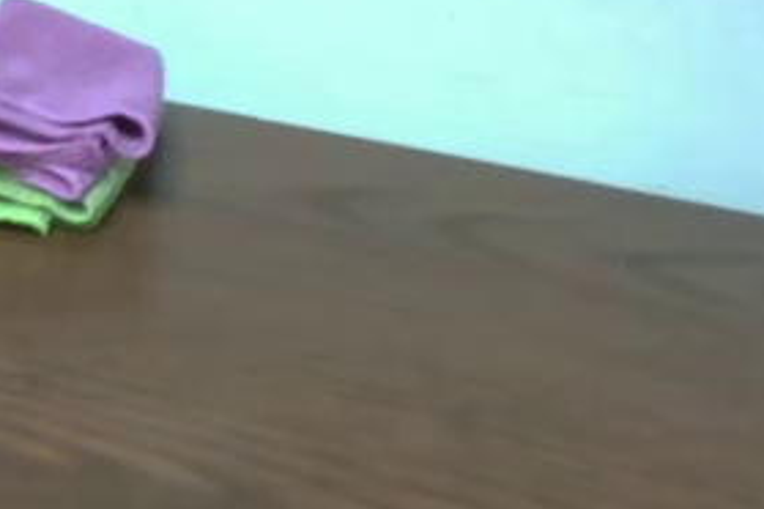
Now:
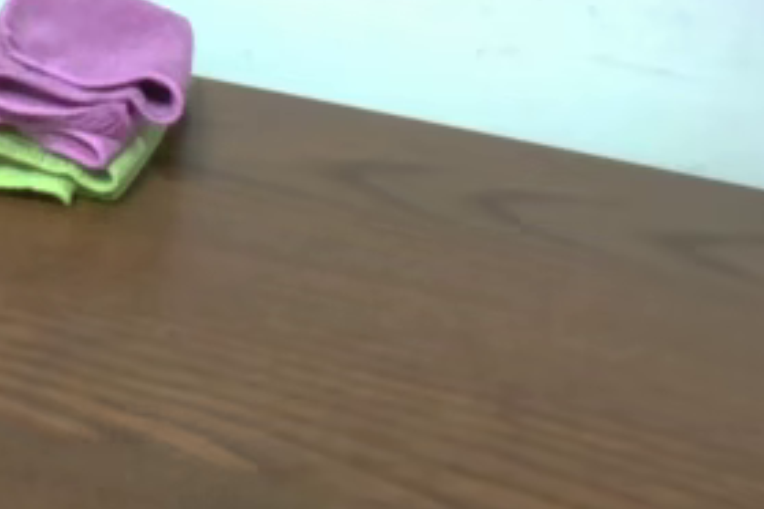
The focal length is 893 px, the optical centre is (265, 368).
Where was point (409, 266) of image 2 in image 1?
[372, 289]
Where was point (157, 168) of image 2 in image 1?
[131, 196]
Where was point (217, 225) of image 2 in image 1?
[188, 252]
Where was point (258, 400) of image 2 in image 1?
[227, 425]
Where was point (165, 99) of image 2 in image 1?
[137, 133]
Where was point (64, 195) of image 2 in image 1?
[41, 226]
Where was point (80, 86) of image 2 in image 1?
[55, 122]
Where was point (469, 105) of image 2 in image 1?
[432, 126]
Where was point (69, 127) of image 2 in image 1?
[45, 161]
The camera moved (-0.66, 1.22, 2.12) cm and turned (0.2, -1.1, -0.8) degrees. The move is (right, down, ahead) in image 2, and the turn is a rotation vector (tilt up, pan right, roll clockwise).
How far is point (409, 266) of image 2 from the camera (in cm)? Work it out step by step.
Same point in image 1: (372, 289)
Lens distortion: small
Without the rotation = (372, 289) rotated by (-0.2, 1.1, 0.8) degrees = (390, 294)
Parallax in y = 294 - 266 = 28 px
Pixels from centre = 294 - 368 = -74 px
Depth = (focal length * move down - pixels from centre * move ahead) / parallax = (893 * 1.22 - (-74) * 2.12) / 28 = (1089.46 - (-156.88)) / 28 = 1246.34 / 28 = 44.5 cm
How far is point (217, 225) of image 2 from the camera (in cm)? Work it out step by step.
Same point in image 1: (188, 252)
Lens distortion: small
Without the rotation = (188, 252) rotated by (-0.2, 1.1, 0.8) degrees = (207, 254)
Parallax in y = 254 - 225 = 29 px
Pixels from centre = 254 - 368 = -114 px
Depth = (focal length * move down - pixels from centre * move ahead) / parallax = (893 * 1.22 - (-114) * 2.12) / 29 = (1089.46 - (-241.68)) / 29 = 1331.14 / 29 = 45.9 cm
